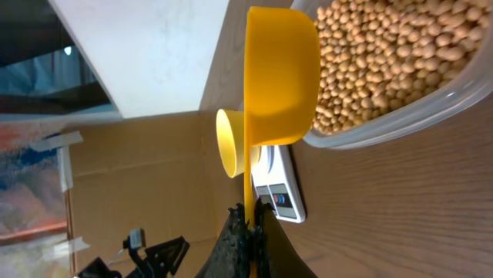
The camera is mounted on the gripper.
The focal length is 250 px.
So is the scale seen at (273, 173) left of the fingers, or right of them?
Relative to the end effector, the scale falls on the right.

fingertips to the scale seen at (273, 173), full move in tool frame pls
Using the gripper's own axes, the move from the fingertips to the scale seen at (273, 173) is 1.8 inches to the right, 5.9 inches down and 10.9 inches forward.

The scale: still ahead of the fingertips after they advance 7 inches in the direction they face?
yes

